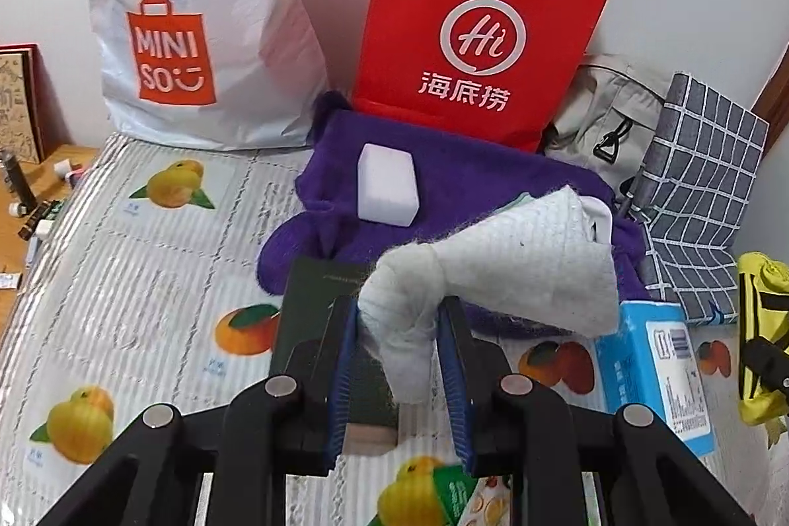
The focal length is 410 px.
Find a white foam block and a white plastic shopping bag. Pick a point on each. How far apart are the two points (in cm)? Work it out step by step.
White foam block: at (386, 171), depth ≈ 37.5 cm
White plastic shopping bag: at (213, 57), depth ≈ 28.5 cm
Gap in the image plane ≈ 16.1 cm
Depth gap = 37.5 − 28.5 = 9.0 cm
Straight-line distance = √(gap in the image plane² + depth gap²) = √(16.1² + 9.0²) = 18.4 cm
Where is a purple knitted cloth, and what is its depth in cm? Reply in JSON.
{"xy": [466, 177], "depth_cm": 44.4}
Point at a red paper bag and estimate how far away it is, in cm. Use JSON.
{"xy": [485, 10], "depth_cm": 34.1}
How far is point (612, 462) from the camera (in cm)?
5.7
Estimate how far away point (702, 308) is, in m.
0.371
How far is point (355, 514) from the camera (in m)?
0.210
